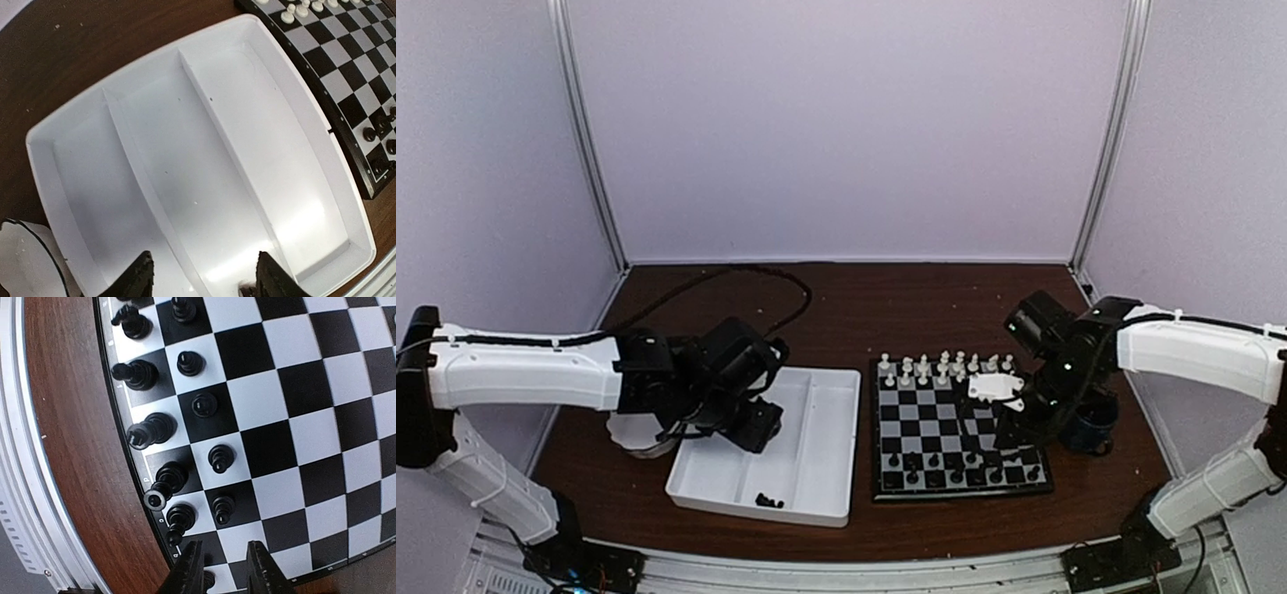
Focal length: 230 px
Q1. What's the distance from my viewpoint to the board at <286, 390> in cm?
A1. It's 13.7 centimetres away.

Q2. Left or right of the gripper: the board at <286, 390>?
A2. Pretty sure it's right.

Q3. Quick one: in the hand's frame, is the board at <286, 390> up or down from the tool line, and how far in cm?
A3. You need 5.4 centimetres up.

